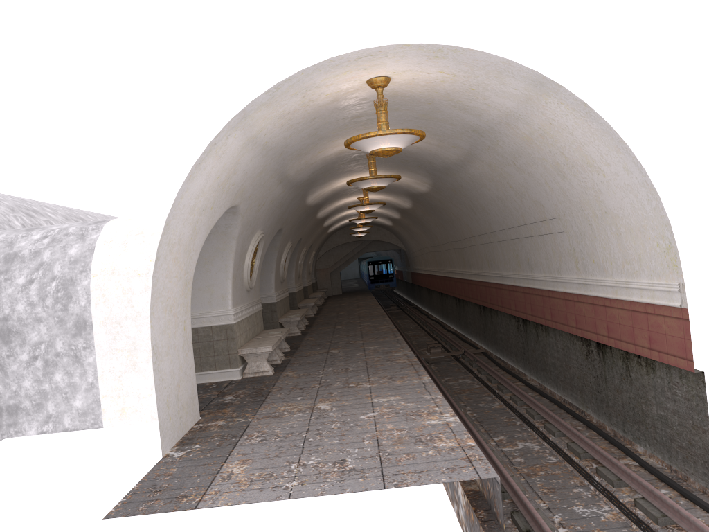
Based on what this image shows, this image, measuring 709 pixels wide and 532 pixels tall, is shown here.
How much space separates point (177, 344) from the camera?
24.0ft

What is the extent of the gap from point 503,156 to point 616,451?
4604mm

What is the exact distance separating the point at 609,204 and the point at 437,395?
3210 millimetres

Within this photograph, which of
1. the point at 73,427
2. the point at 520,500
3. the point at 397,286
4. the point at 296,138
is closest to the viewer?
the point at 520,500

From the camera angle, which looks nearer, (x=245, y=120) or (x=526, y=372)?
(x=245, y=120)

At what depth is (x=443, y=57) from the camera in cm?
674

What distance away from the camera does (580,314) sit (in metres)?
9.48

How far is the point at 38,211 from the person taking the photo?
38.0 ft

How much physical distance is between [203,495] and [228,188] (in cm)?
431

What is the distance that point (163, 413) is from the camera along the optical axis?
6.53m

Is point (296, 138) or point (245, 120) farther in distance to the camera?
point (296, 138)

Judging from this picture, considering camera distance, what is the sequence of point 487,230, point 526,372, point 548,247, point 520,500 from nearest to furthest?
point 520,500, point 548,247, point 526,372, point 487,230

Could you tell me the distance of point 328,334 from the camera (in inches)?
636

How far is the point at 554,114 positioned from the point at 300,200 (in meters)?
8.48

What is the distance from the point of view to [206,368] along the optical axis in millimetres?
10713

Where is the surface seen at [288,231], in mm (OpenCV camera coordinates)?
(-1809, -938, 16799)

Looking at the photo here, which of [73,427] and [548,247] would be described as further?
[548,247]

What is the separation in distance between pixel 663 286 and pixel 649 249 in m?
0.46

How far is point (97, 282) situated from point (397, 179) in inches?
218

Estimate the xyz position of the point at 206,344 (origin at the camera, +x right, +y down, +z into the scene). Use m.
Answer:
(-2.58, 1.37, 10.71)

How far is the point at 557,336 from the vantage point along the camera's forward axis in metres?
11.0

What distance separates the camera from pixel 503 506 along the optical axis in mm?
6742

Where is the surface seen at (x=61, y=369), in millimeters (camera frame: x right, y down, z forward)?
(-3825, 1350, 8009)
